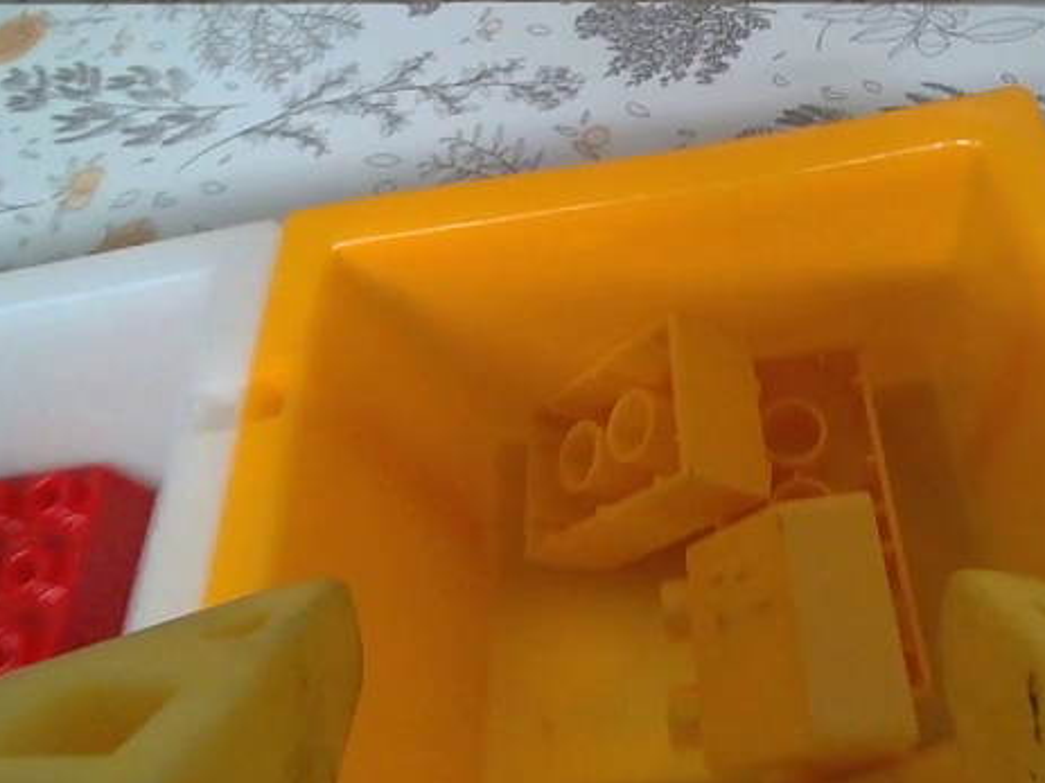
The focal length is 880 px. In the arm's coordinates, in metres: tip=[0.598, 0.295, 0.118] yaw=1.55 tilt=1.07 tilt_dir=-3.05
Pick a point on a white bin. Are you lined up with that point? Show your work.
White bin: pixel (68, 353)
Where the gripper would land if lowered vertically: (710, 692)
Offset right in the picture ~ -0.110 m
Offset up in the picture ~ 0.058 m
Picture right, in the arm's axes = (cos(yaw), sin(yaw)) = (cos(1.55), sin(1.55)) = (0.021, 1.000)
Picture up, in the arm's axes = (-sin(yaw), cos(yaw)) = (-1.000, 0.021)
Move = offset right * picture right + offset up * picture up = -0.110 * (0.021, 1.000) + 0.058 * (-1.000, 0.021) = (-0.060, -0.109) m
Target = tip + move = (0.598, 0.295) + (-0.060, -0.109) = (0.538, 0.186) m
Distance to move = sqrt((-0.060)**2 + (-0.109)**2) = 0.124 m
Lined up (within 0.02 m)? 0.124 >= 0.02, so no
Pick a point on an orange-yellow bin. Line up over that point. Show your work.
Orange-yellow bin: pixel (655, 224)
Where the gripper would land if lowered vertically: (710, 692)
Offset right in the picture ~ 0.001 m
Offset up in the picture ~ 0.061 m
Picture right, in the arm's axes = (cos(yaw), sin(yaw)) = (cos(1.55), sin(1.55)) = (0.021, 1.000)
Picture up, in the arm's axes = (-sin(yaw), cos(yaw)) = (-1.000, 0.021)
Move = offset right * picture right + offset up * picture up = 0.001 * (0.021, 1.000) + 0.061 * (-1.000, 0.021) = (-0.061, 0.002) m
Target = tip + move = (0.598, 0.295) + (-0.061, 0.002) = (0.537, 0.297) m
Distance to move = sqrt((-0.061)**2 + 0.002**2) = 0.061 m
Lined up to begin with (within 0.02 m)? 0.061 >= 0.02, so no
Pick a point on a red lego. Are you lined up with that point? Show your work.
Red lego: pixel (23, 565)
Where the gripper would land if lowered vertically: (710, 692)
Offset right in the picture ~ -0.150 m
Offset up in the picture ~ 0.037 m
Picture right, in the arm's axes = (cos(yaw), sin(yaw)) = (cos(1.55), sin(1.55)) = (0.021, 1.000)
Picture up, in the arm's axes = (-sin(yaw), cos(yaw)) = (-1.000, 0.021)
Move = offset right * picture right + offset up * picture up = -0.150 * (0.021, 1.000) + 0.037 * (-1.000, 0.021) = (-0.040, -0.149) m
Target = tip + move = (0.598, 0.295) + (-0.040, -0.149) = (0.558, 0.146) m
Distance to move = sqrt((-0.040)**2 + (-0.149)**2) = 0.154 m
Lined up (within 0.02 m)? 0.154 >= 0.02, so no
